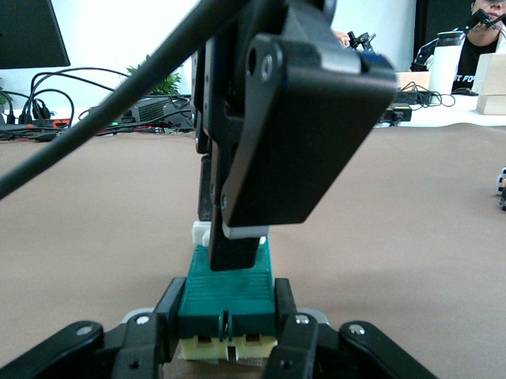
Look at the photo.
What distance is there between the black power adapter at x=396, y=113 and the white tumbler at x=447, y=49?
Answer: My estimate is 441 mm.
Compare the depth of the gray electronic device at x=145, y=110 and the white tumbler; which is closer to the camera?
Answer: Closer: the gray electronic device
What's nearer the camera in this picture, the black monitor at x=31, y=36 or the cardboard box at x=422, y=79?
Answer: The black monitor.
